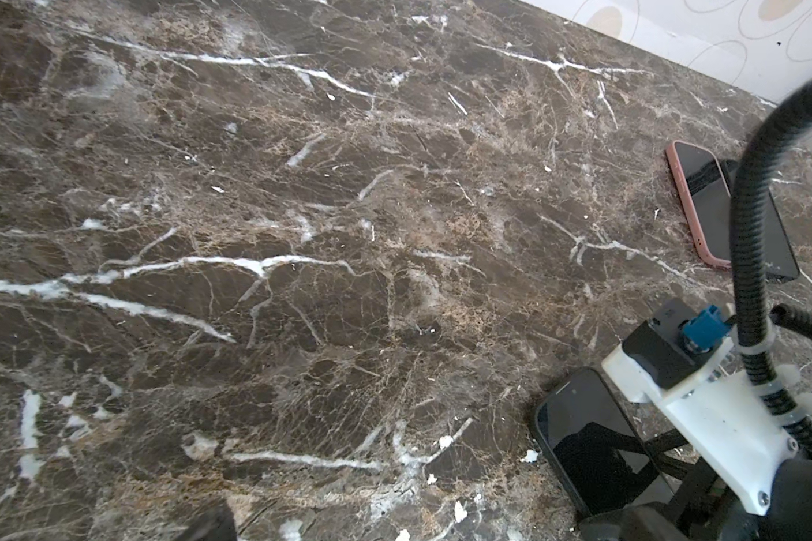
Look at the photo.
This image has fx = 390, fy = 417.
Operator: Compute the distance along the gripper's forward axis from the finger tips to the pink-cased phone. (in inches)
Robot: 12.7 in
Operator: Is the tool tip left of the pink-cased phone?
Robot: Yes
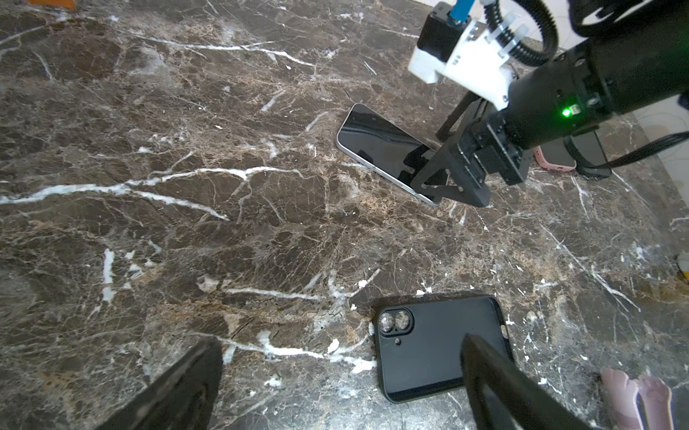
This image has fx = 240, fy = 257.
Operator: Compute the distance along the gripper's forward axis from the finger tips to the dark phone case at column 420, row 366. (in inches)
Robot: 3.2 in
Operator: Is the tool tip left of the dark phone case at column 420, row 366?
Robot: Yes
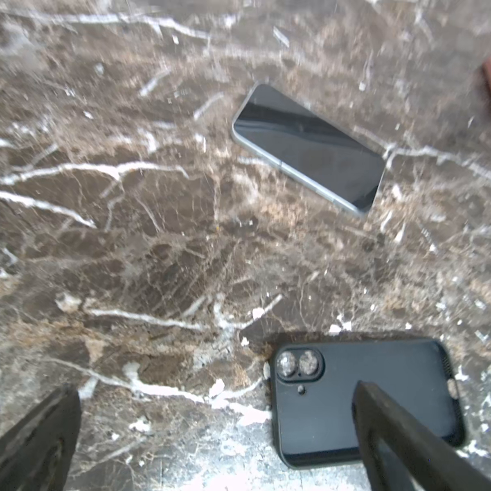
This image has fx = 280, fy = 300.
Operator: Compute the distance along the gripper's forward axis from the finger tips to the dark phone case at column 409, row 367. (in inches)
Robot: 3.6 in
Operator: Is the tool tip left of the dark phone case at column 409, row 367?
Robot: Yes
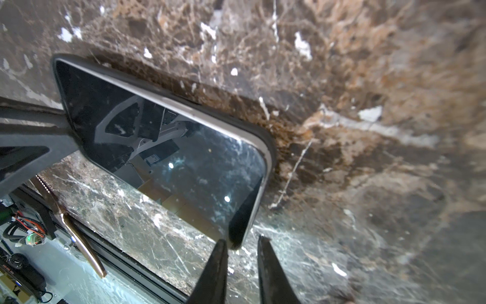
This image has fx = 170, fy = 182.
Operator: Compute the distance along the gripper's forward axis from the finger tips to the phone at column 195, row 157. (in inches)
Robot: 0.7 in
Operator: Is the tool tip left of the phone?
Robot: No
